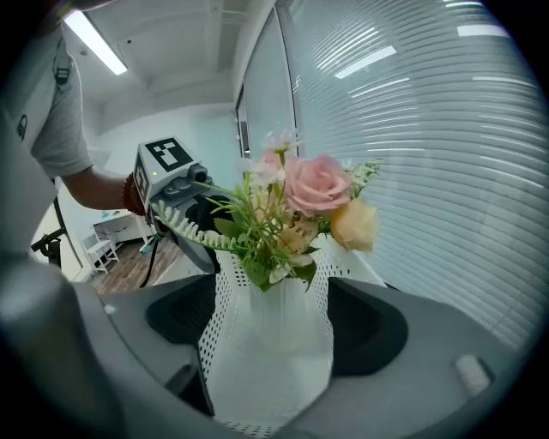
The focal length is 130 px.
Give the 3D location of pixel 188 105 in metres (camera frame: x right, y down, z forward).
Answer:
(-1.746, -2.278, 1.919)

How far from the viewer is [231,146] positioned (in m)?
2.511

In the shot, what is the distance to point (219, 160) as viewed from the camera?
2.520 m

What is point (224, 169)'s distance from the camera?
261.2 cm

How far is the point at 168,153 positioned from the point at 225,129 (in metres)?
2.926

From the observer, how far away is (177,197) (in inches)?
6.11

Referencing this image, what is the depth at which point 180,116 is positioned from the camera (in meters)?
1.940

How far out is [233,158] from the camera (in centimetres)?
260.9

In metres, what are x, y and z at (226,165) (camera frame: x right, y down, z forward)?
(-0.996, -1.083, 2.599)

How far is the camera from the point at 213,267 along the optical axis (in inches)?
4.86

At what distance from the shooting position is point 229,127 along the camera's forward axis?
7.771ft

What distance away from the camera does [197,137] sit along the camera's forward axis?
7.285 feet

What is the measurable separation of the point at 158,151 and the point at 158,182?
5.1 cm

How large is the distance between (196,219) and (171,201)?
41 millimetres

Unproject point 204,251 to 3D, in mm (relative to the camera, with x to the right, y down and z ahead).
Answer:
(-73, 39, 127)
